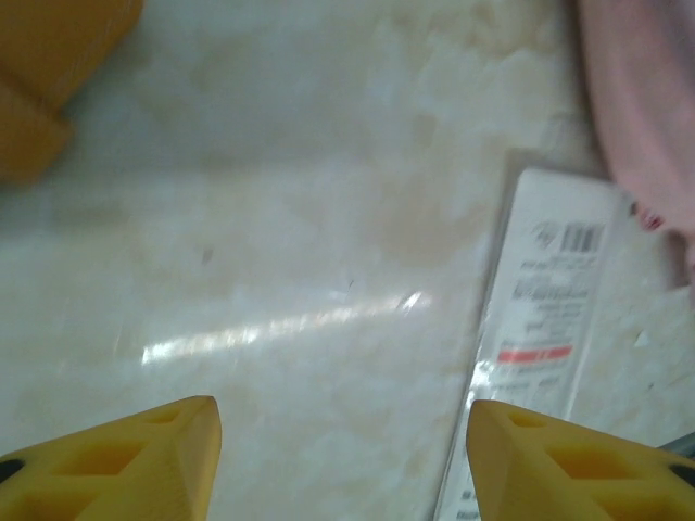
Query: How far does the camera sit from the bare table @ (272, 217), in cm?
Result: The camera is 16.0 cm from the bare table @ (272, 217).
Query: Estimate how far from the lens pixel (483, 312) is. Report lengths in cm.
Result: 20.8 cm from the camera.
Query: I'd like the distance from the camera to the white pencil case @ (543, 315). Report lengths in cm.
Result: 21.6 cm or so.
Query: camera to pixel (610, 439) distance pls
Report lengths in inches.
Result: Maybe 2.8 in.
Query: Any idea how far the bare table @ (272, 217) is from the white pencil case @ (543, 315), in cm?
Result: Close to 14.7 cm.
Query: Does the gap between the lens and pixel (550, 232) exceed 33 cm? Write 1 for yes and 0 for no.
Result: 0
